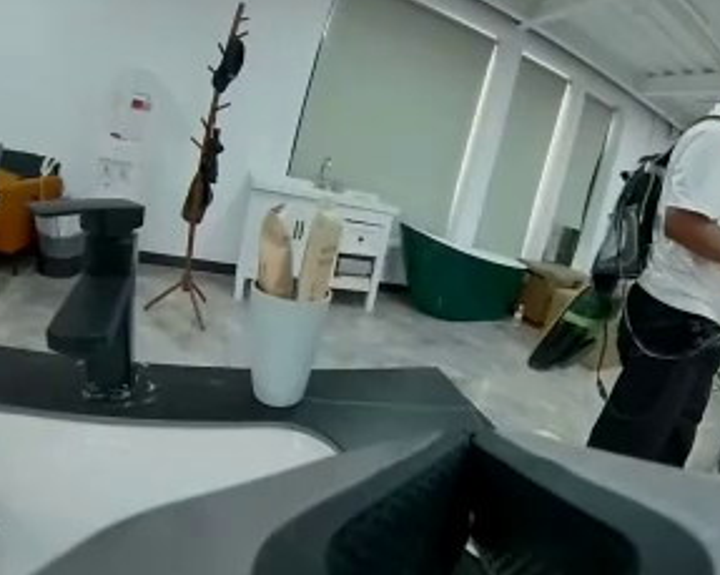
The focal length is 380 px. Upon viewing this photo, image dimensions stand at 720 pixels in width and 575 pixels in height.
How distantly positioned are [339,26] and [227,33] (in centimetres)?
84.3

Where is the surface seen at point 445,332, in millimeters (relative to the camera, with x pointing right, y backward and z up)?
(596, -2664, -331)

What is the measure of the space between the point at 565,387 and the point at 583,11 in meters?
2.85

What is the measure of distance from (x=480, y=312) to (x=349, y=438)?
277.5 centimetres

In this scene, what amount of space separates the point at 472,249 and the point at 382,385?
3094 millimetres

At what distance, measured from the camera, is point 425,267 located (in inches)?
112.84

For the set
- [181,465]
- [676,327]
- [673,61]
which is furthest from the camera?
[673,61]

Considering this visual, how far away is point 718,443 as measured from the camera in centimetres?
157.5

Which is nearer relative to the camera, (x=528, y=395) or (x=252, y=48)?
(x=528, y=395)

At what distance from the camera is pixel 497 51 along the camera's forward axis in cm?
296.9

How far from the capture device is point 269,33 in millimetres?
2484

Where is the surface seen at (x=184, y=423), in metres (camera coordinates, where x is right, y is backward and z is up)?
(-0.168, -0.355, -0.126)

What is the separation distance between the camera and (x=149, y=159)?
100.12 inches

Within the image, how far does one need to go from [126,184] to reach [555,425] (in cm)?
282.8

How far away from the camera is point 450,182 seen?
3345 mm

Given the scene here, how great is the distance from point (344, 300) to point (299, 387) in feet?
8.28

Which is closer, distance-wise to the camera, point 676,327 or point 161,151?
point 676,327

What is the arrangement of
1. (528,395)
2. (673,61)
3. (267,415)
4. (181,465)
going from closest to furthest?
(181,465) < (267,415) < (528,395) < (673,61)

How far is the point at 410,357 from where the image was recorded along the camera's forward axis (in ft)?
7.22

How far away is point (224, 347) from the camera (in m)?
1.97

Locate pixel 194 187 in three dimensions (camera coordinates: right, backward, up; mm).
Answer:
(-881, -1971, 503)

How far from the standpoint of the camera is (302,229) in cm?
247.5

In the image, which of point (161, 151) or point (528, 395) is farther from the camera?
point (161, 151)
